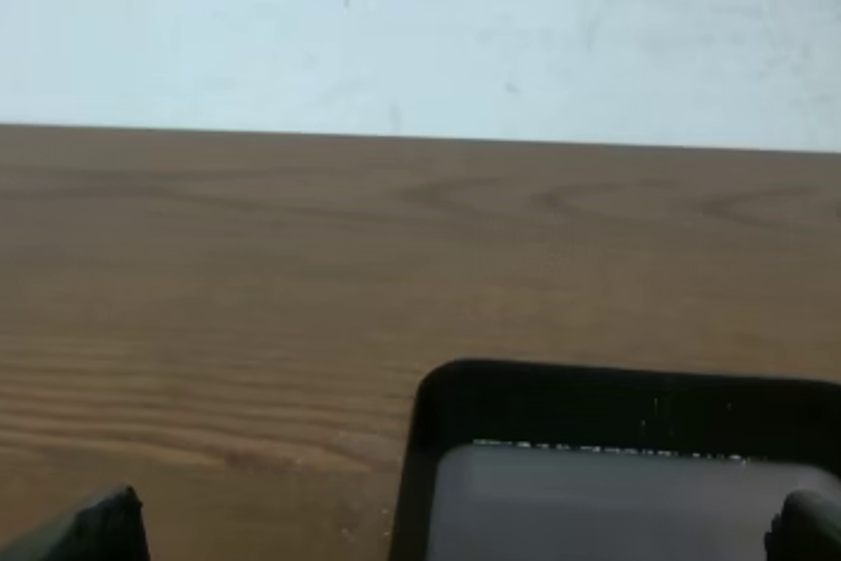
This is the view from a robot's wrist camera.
The side-to-side move that centers the gripper on the small dark rectangular tray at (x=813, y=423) is 14.3 cm right.
For the fingertips to be even with the small dark rectangular tray, the arm must advance 18.0 cm.
